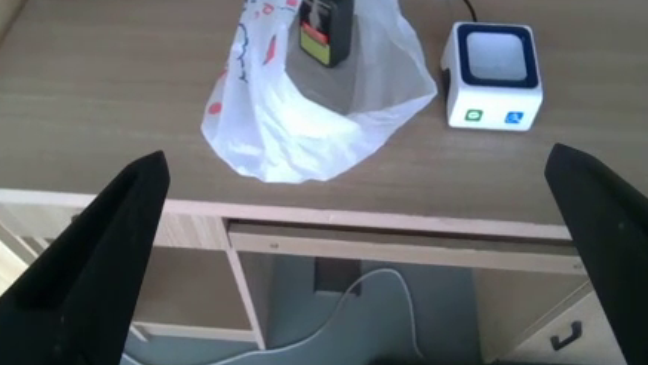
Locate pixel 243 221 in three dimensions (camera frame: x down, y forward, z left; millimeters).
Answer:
(46, 576, 96)

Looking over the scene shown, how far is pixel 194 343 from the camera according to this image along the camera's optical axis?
107.1cm

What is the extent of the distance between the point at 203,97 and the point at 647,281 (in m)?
0.52

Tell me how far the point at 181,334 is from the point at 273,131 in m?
0.76

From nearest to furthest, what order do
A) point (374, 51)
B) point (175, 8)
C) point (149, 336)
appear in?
point (374, 51)
point (175, 8)
point (149, 336)

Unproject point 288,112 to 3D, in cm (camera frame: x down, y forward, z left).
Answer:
(-5.8, 41.5, 3.2)

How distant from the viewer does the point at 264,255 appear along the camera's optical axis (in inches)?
37.58

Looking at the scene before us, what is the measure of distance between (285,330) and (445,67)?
2.387ft

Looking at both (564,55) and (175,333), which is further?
(175,333)

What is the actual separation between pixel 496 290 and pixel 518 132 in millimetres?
567

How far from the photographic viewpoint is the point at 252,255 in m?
0.80

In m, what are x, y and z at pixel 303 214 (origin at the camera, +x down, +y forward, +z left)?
(0.031, 0.485, 0.023)

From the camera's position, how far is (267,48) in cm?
43.6

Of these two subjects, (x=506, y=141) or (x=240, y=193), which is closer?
(x=240, y=193)

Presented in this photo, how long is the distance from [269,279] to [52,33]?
25.07 inches

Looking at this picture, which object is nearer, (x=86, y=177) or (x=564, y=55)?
(x=86, y=177)

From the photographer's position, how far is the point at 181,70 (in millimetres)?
584

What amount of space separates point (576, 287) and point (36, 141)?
27.57 inches

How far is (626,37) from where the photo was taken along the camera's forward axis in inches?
25.58

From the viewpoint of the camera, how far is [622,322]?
0.10 m

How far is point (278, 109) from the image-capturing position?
420mm

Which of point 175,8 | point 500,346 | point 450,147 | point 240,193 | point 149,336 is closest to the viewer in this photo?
point 240,193

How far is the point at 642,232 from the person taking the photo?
0.318 ft
